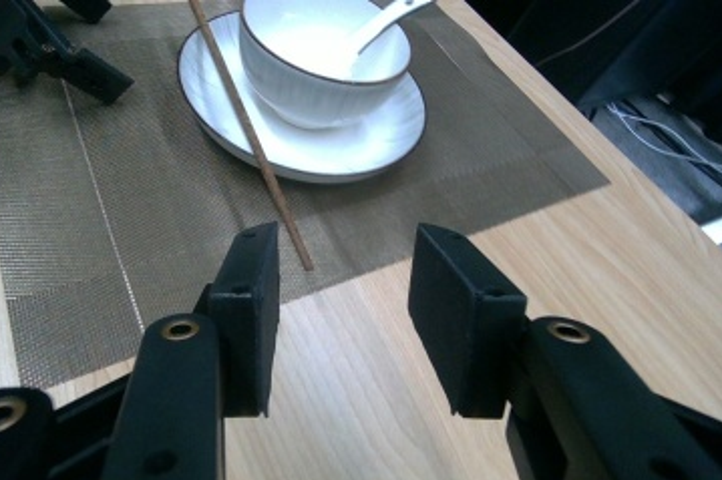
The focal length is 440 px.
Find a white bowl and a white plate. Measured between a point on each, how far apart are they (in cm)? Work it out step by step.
White bowl: at (322, 95), depth ≈ 25.7 cm
White plate: at (328, 155), depth ≈ 31.1 cm
Gap across the image ≈ 2.6 cm
Depth gap = 31.1 - 25.7 = 5.4 cm
Distance = √(gap across the image² + depth gap²) = √(2.6² + 5.4²) = 6.0 cm
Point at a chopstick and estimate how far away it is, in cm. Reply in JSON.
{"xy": [270, 177], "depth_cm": 26.9}
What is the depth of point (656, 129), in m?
1.599
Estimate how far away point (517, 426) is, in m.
0.072
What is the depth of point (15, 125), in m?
0.274
